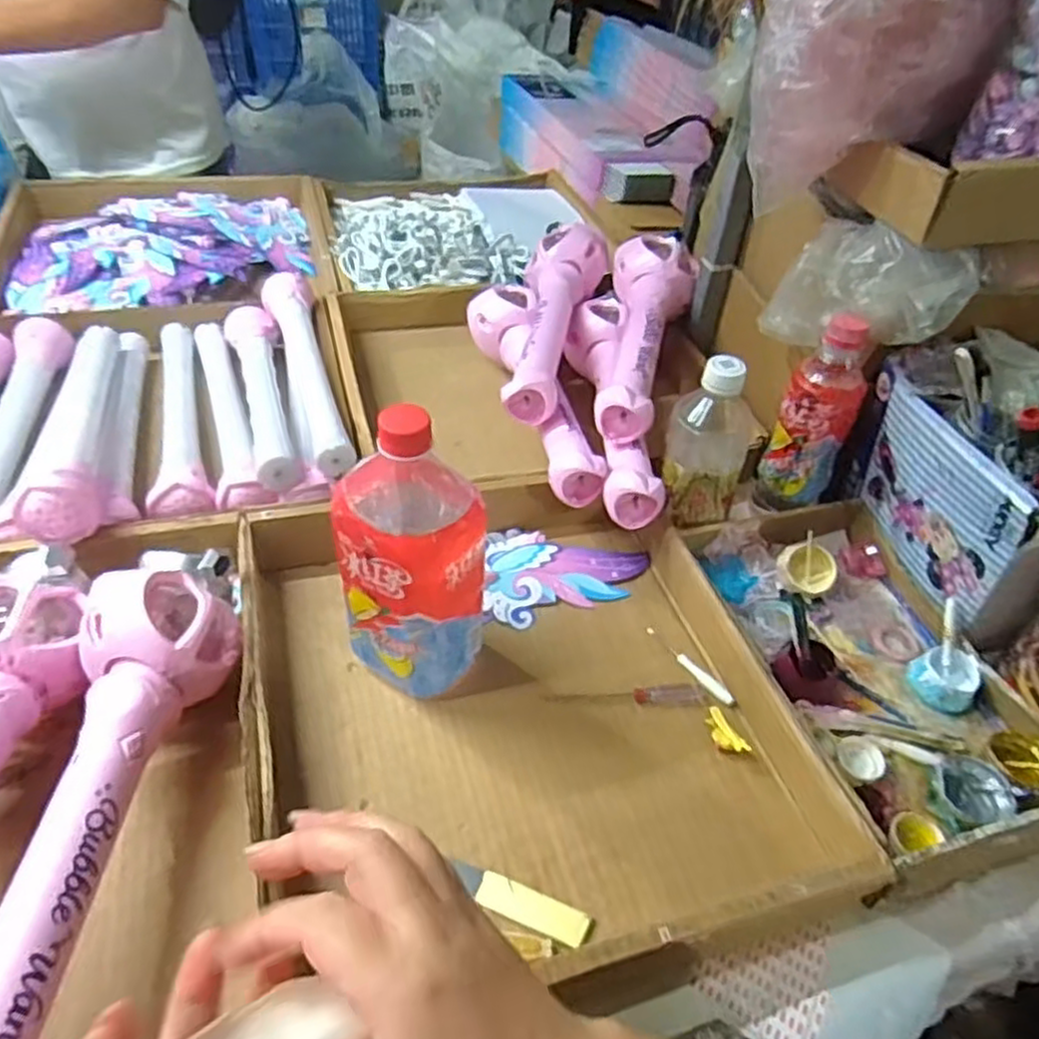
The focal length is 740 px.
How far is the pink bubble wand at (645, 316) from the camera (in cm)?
73.7
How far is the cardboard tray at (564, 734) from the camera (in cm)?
52.0
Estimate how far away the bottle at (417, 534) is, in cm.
48.8
